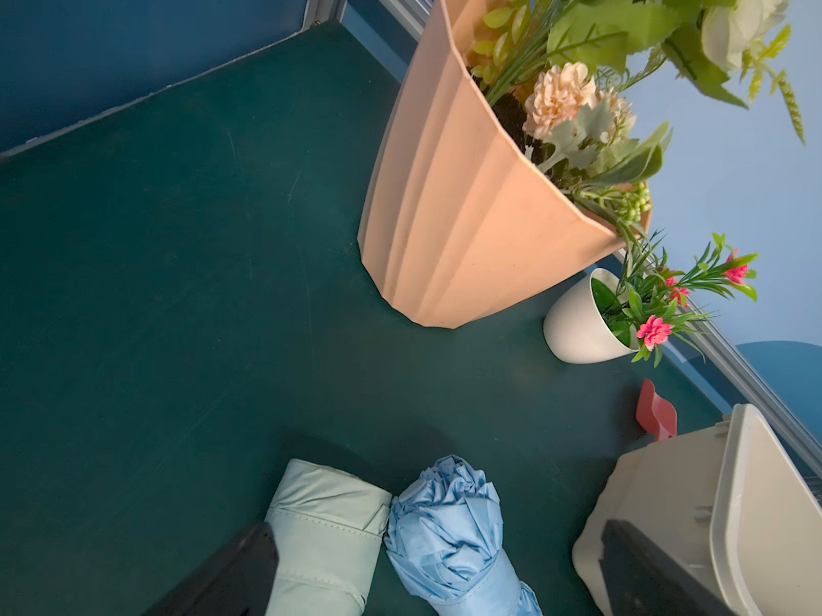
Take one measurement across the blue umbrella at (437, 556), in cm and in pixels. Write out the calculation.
Real size ≈ 7.1 cm
Edges: (397, 572), (502, 533)
Size in the image = sqrt((502 - 397)^2 + (572 - 533)^2) = 112 px
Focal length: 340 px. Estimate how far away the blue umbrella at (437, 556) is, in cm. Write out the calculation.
Depth = focal length * real size / size in the image = 340 * 7.1 / 112 = 21.6 cm
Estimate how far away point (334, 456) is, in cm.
24.1
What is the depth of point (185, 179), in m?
0.251
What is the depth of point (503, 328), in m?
0.379
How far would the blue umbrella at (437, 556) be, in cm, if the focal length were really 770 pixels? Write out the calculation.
Depth = focal length * real size / size in the image = 770 * 7.1 / 112 = 48.8 cm
